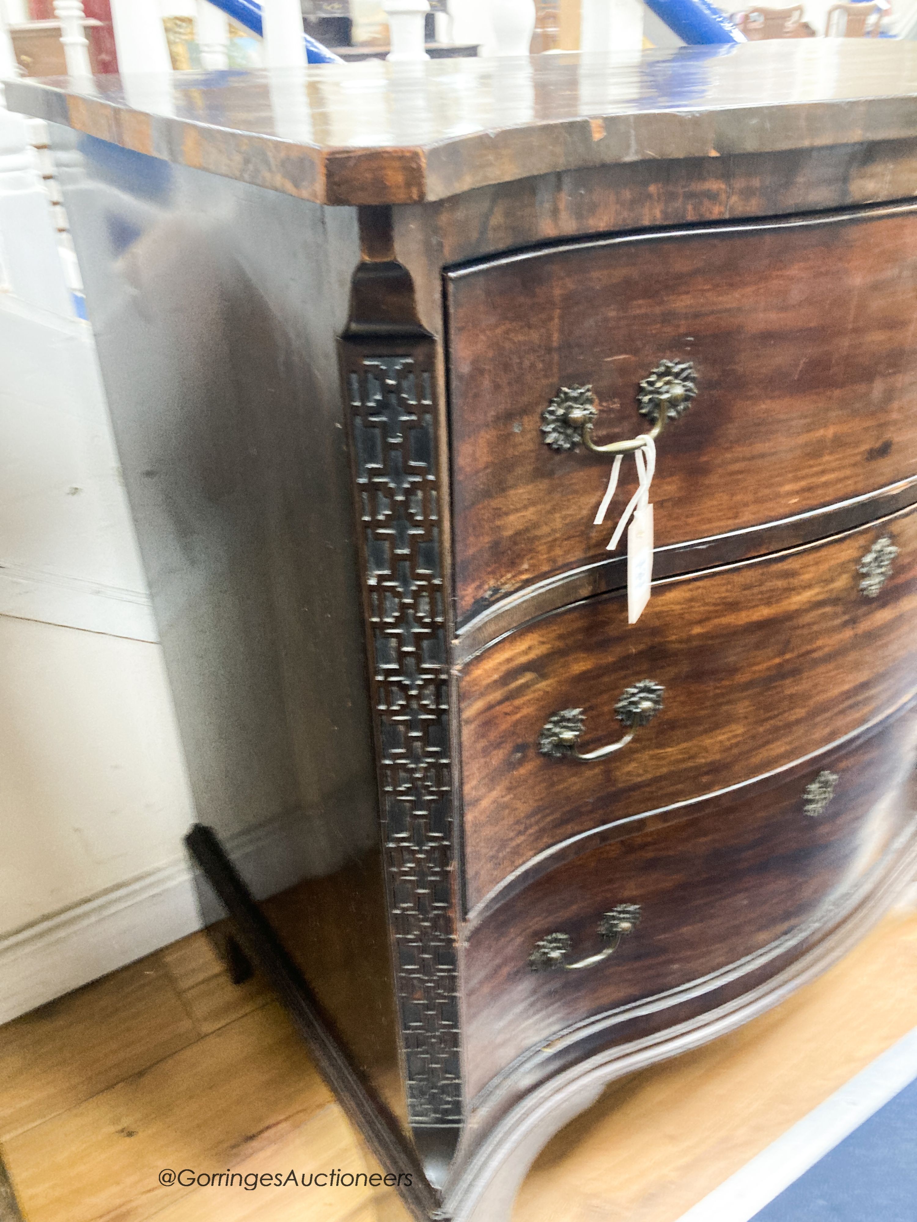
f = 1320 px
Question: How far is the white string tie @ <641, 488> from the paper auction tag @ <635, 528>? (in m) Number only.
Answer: 0.027

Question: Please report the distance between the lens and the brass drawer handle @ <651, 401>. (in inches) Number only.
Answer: 31.6

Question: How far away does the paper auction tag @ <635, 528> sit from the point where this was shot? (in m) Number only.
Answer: 0.831

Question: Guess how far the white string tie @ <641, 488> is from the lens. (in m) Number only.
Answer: 0.821

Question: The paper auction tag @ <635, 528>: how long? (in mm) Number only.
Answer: 117

